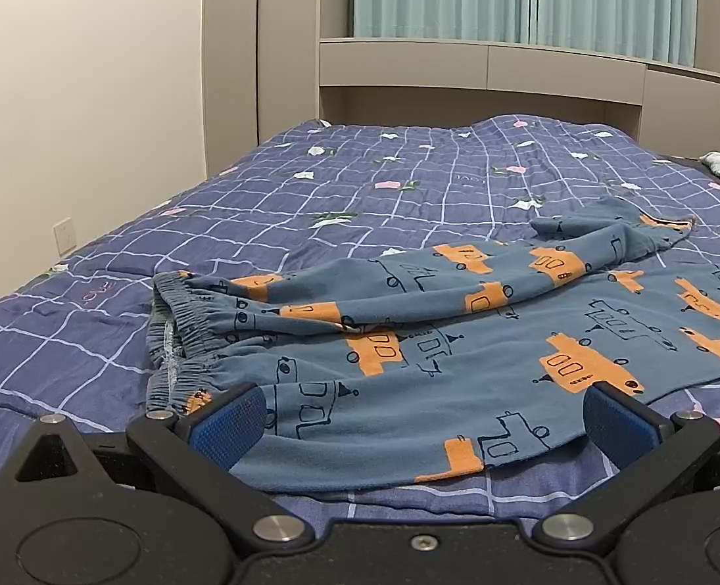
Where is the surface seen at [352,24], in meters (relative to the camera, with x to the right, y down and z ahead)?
(-0.071, -1.351, 2.236)

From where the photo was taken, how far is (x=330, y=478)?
22.9 centimetres

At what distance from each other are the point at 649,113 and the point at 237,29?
1.790 m

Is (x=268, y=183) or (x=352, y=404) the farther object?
(x=268, y=183)

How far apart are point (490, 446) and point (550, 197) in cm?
56.2

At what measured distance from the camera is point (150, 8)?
1.500 metres

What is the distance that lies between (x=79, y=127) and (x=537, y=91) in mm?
1689

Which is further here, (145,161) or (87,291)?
(145,161)

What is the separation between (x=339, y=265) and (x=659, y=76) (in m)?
1.904

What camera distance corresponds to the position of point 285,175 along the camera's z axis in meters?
0.866

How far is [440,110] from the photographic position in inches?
78.08

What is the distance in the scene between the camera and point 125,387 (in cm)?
30.5

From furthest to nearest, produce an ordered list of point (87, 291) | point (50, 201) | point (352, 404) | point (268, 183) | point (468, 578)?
point (50, 201) → point (268, 183) → point (87, 291) → point (352, 404) → point (468, 578)

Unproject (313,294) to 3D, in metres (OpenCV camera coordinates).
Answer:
(-0.039, 0.002, 0.416)

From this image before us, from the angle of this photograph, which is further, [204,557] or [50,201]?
[50,201]

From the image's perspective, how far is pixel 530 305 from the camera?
390 millimetres

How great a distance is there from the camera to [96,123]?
1.384 m

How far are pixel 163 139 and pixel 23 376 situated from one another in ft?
5.578

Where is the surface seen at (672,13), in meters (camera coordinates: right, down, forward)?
(1.523, -1.402, 1.796)

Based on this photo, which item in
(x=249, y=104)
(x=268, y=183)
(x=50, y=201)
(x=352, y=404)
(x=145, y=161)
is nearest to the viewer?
(x=352, y=404)

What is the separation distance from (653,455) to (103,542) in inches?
3.52

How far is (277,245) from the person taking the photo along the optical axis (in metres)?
0.542

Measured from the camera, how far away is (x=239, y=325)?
1.082 feet
